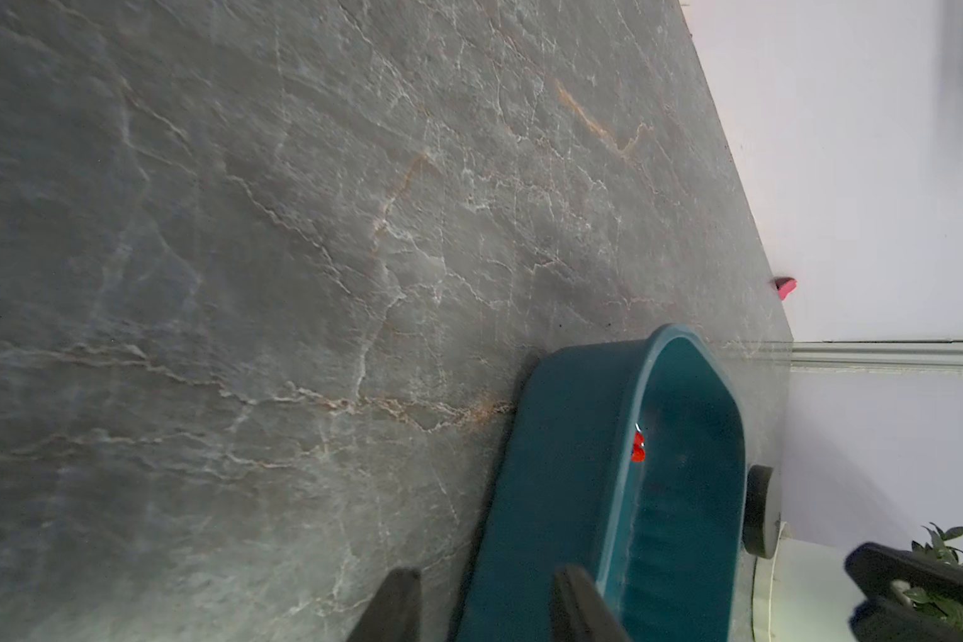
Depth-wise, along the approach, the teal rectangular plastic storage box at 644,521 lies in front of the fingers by 5.6 in.
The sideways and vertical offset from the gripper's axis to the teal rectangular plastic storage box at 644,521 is 4.3 in right and 5.3 in down.
